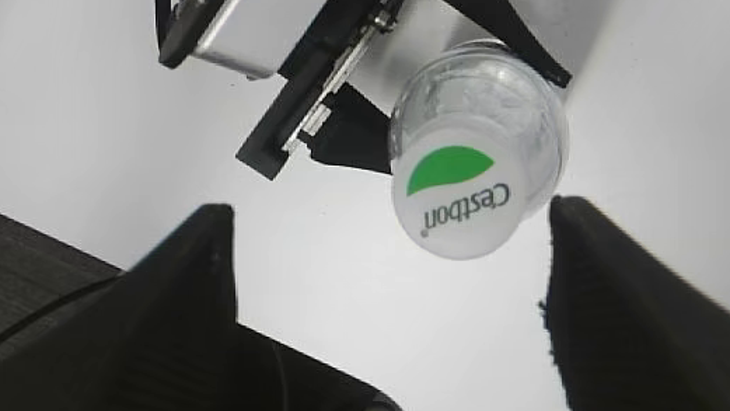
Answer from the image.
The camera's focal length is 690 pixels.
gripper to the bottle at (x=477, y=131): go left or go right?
Right.
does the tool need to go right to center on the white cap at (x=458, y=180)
Yes.
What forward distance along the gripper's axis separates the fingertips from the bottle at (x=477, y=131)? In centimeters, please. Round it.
4 centimeters.
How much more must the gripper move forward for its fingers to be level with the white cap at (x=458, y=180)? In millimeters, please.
30 millimeters.
